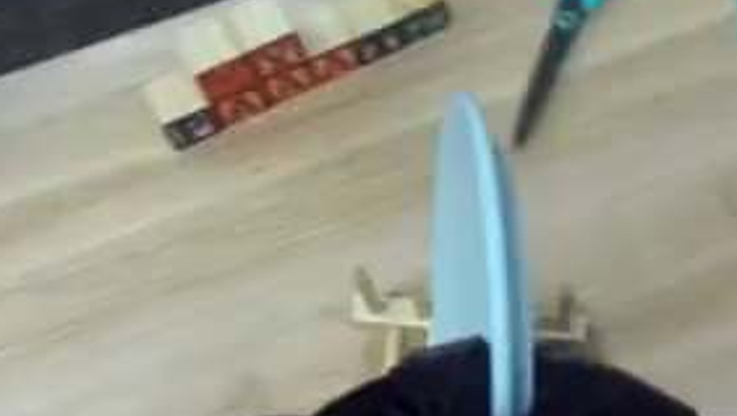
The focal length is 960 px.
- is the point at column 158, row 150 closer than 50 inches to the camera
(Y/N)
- Y.
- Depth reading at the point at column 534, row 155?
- 21.8 inches.
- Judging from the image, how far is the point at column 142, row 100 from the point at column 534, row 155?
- 9.4 inches.
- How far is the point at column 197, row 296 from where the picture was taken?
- 21.6 inches.
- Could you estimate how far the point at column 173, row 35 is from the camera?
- 24.6 inches.
